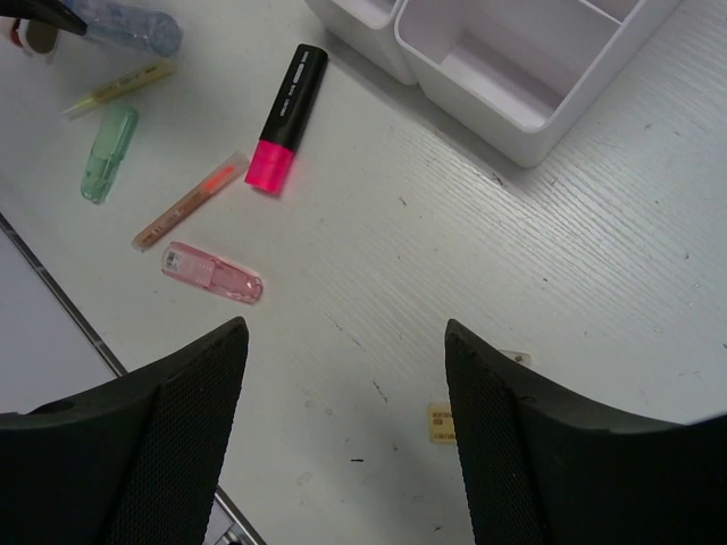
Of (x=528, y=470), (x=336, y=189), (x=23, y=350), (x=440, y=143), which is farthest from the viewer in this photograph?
(x=23, y=350)

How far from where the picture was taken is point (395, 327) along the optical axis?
29.3 centimetres

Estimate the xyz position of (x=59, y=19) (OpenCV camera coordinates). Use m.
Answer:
(-0.203, -0.173, 0.294)

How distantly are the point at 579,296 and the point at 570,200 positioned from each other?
5.7 cm

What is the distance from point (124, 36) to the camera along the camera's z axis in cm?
35.0

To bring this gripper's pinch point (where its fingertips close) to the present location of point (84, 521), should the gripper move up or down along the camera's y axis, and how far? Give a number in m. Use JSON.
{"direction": "down", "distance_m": 0.020}

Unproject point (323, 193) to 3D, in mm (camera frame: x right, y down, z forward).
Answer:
(-29, -60, 312)

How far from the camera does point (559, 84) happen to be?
25.1cm

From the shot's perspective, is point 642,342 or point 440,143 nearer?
point 642,342

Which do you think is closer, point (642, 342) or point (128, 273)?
point (642, 342)

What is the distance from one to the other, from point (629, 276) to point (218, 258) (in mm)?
273

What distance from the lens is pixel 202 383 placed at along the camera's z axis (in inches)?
4.20

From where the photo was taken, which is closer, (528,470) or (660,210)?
(528,470)

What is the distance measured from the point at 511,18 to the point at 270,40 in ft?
0.601

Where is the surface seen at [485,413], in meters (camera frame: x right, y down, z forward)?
(0.027, 0.030, 0.099)

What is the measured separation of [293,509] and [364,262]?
0.181 m

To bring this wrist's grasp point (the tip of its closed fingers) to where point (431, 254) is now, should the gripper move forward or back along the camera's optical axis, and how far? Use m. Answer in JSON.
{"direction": "forward", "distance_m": 0.137}

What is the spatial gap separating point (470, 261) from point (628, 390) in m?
0.115

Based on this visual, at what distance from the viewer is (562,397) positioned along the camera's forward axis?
0.274 ft

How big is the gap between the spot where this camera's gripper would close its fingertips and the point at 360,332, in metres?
0.152

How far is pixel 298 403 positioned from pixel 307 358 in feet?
0.109

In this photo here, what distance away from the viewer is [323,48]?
31.5 centimetres

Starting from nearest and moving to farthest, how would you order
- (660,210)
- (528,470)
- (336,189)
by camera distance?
(528,470) < (660,210) < (336,189)

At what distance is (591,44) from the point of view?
19.7 cm

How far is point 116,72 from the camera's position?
376 millimetres

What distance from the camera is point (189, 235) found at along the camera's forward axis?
13.66 inches

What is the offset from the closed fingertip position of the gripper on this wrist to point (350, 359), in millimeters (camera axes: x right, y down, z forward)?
(-3, 38, 153)
